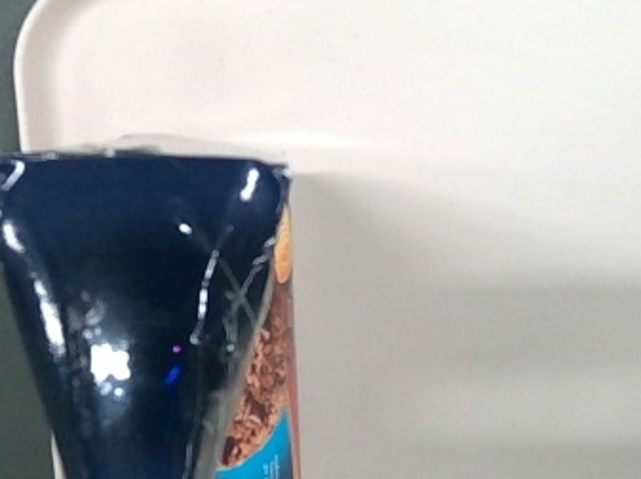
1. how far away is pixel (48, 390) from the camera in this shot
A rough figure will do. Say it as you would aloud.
Ten centimetres.
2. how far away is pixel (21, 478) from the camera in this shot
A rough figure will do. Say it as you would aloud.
Twenty-five centimetres.
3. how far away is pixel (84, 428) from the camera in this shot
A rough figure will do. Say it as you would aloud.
Nine centimetres.
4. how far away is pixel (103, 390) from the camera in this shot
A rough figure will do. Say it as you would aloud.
Nine centimetres.
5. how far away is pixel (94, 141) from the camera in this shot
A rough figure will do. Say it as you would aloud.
Twenty-three centimetres.
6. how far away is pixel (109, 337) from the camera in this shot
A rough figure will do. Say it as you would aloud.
Nine centimetres.
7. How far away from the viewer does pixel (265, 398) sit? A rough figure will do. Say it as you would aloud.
Sixteen centimetres.
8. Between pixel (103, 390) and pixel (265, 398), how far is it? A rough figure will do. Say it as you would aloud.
Seven centimetres.
